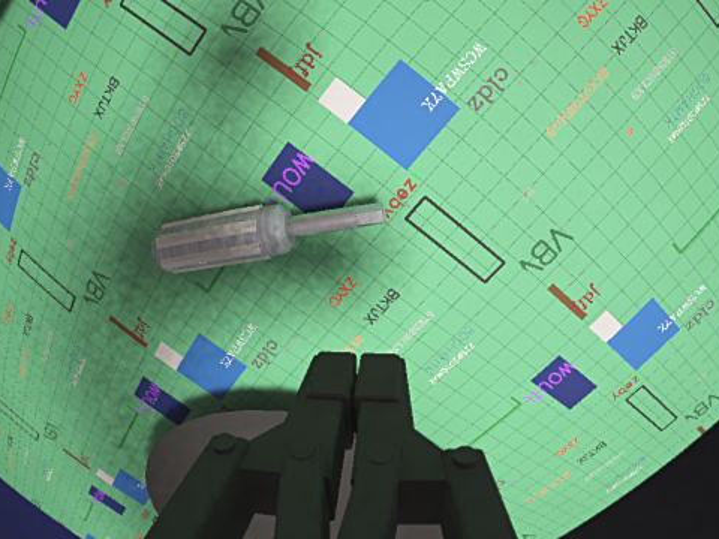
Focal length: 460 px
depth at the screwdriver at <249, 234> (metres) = 0.164
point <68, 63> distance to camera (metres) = 0.161
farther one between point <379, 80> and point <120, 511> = point <120, 511>
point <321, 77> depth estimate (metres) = 0.156
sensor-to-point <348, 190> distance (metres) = 0.173
